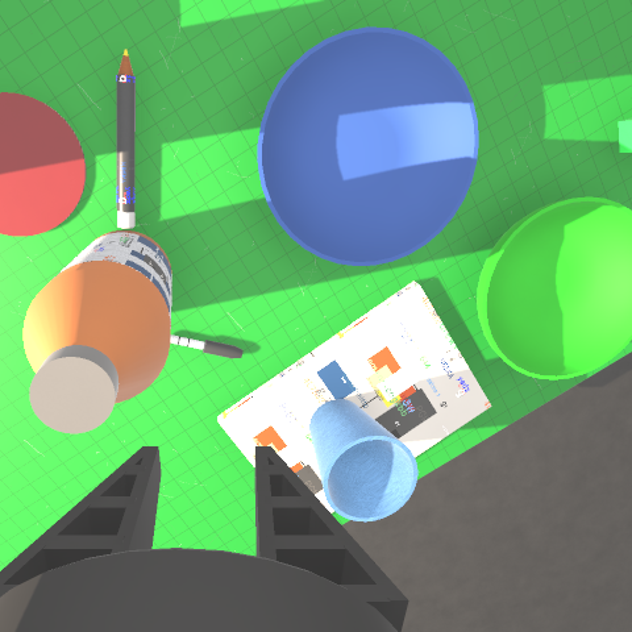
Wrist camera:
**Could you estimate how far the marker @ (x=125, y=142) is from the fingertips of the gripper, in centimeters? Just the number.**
27.2

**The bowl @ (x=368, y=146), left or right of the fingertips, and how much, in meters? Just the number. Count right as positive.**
0.101

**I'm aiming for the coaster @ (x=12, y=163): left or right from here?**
left

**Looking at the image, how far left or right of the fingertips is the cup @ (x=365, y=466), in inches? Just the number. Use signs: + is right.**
4.2

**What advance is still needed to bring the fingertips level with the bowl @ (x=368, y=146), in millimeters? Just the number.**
289

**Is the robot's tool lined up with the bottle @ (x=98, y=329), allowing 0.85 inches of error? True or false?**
false

